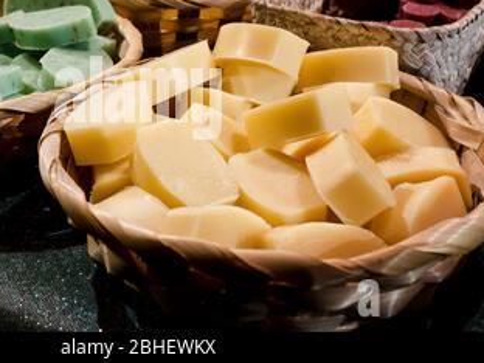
**Question:** Estimate how far from the lens the soap block near (321, 241) is. I need it in cm.
**Answer:** ~74.5 centimeters

**Question:** How much does the soap block near (321, 241) measure along its longest side (cm)?
**Answer:** ~7.3 centimeters

